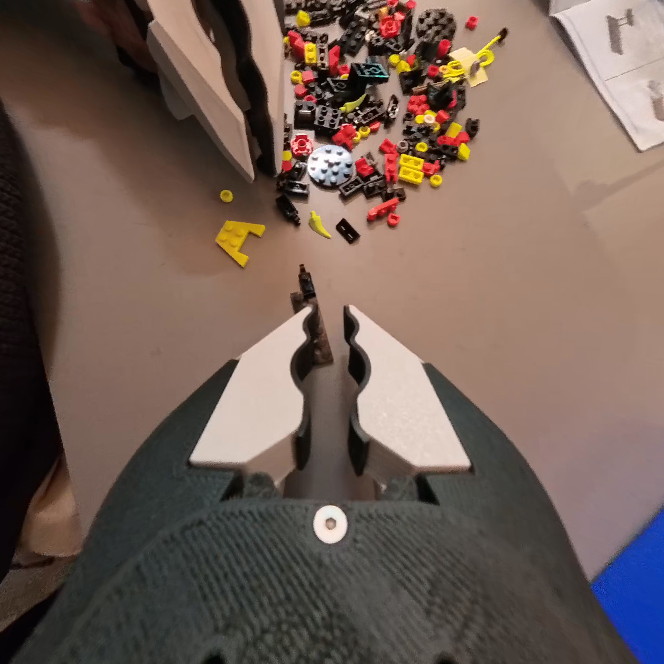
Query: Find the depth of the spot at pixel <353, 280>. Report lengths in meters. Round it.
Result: about 0.18 meters
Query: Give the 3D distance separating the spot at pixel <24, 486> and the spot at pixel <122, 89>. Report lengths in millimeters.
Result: about 269 millimeters
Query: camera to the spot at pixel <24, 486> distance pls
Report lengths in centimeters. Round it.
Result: about 16 centimeters
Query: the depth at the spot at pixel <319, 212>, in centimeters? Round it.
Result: about 19 centimeters
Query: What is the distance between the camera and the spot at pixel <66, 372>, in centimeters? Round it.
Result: about 17 centimeters
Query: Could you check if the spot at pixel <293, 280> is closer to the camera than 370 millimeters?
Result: yes
